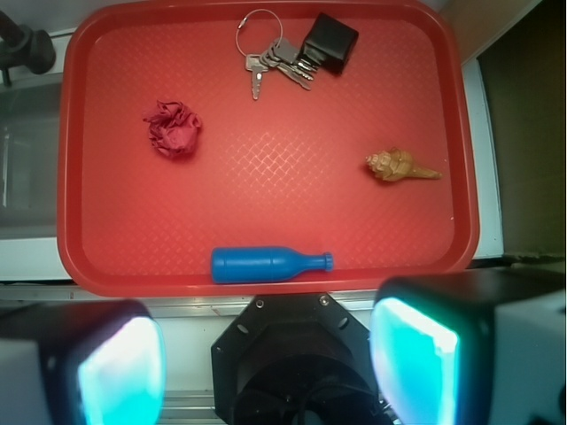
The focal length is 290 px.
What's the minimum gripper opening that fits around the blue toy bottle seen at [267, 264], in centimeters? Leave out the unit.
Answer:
3.0
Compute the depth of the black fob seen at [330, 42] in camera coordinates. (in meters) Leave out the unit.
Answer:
0.281
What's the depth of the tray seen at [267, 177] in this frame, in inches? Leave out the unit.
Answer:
11.4
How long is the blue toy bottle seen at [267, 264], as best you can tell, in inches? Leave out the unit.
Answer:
4.3
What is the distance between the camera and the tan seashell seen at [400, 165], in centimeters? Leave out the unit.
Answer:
27.8
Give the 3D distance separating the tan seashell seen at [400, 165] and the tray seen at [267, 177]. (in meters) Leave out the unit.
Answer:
0.130
